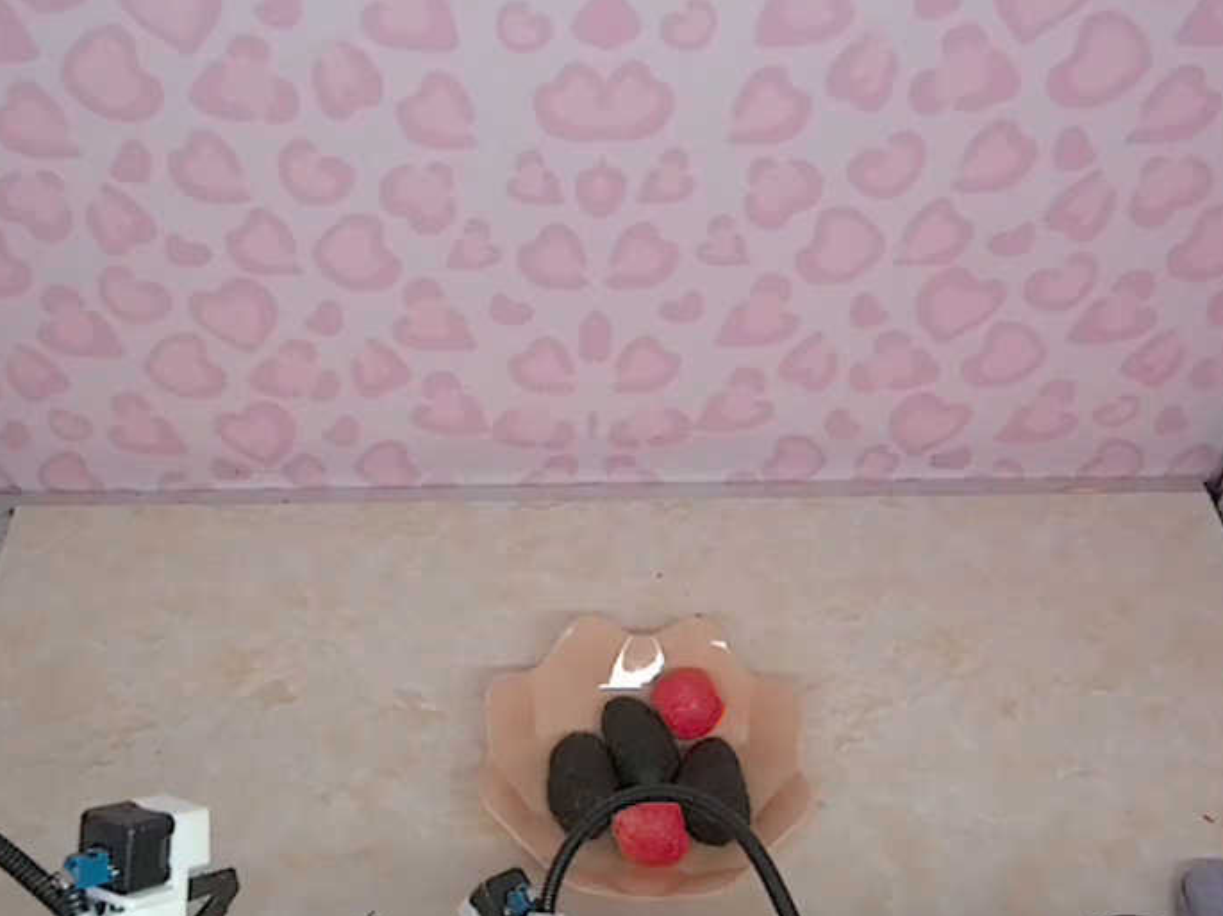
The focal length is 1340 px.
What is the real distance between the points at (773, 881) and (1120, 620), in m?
0.600
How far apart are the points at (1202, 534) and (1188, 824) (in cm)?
32.7
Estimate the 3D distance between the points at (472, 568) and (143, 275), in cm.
36.5
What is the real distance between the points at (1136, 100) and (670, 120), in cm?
34.1
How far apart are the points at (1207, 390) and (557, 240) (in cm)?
59.9
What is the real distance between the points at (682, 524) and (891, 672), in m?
0.231
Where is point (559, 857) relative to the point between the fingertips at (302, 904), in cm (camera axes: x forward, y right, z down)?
12.0, 13.1, -0.1
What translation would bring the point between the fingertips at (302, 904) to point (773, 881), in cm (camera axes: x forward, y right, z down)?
2.5, 24.0, -0.7
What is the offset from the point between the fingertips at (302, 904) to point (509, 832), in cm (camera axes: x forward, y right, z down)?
28.0, 10.0, 1.1
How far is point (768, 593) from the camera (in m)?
1.153
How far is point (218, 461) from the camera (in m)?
1.249
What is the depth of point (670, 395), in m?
1.186
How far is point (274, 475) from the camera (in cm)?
125.7
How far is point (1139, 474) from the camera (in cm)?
126.0
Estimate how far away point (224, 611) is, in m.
1.166
